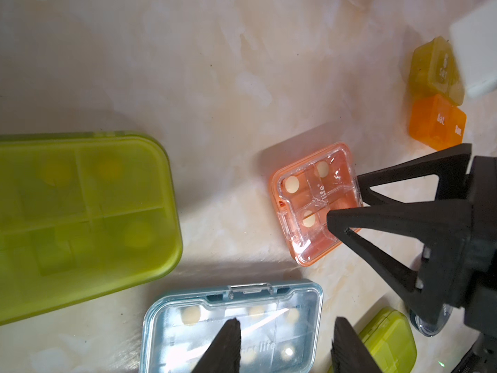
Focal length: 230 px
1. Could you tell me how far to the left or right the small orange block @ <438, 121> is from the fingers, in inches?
right: 5.9
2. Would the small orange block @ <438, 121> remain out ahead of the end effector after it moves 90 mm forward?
yes
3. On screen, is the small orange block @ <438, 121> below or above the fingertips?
above
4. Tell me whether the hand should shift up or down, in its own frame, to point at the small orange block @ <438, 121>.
up
